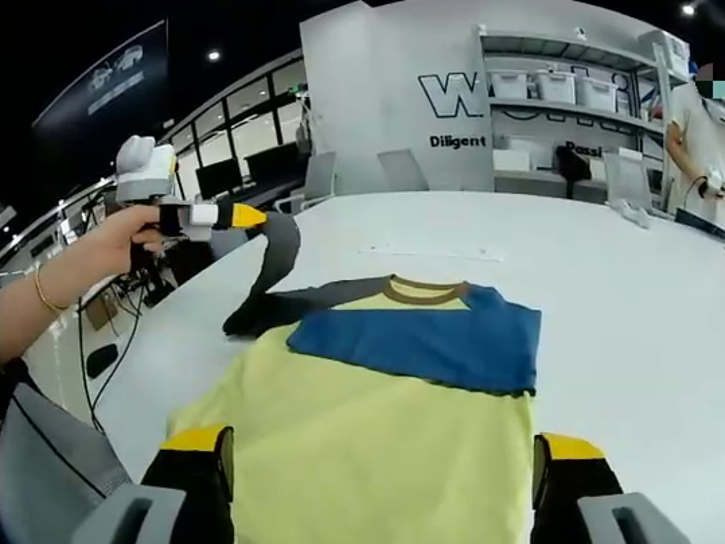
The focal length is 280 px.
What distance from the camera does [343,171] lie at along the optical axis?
8.757 ft

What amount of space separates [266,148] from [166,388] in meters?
3.989

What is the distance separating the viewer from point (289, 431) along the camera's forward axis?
230 millimetres

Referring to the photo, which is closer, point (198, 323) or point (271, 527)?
point (271, 527)

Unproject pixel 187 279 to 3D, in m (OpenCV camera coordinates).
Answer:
(-1.752, 0.025, 2.456)

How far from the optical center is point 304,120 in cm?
241.7

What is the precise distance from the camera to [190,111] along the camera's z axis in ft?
11.562

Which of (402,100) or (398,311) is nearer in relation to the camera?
(398,311)

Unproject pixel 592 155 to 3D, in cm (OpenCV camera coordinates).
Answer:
(204.0, -115.0, 178.6)

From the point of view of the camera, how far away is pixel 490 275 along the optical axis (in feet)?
1.408

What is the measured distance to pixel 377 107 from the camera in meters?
2.366

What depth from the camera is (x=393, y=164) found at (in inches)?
77.00

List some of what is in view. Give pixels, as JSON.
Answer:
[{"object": "person", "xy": [705, 136]}, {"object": "white table", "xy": [658, 358]}]

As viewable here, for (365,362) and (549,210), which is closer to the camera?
(365,362)

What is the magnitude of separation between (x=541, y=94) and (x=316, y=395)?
2246mm

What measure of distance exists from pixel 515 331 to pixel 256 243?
2.526 ft

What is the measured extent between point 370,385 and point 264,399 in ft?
0.387

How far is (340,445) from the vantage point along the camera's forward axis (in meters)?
0.210
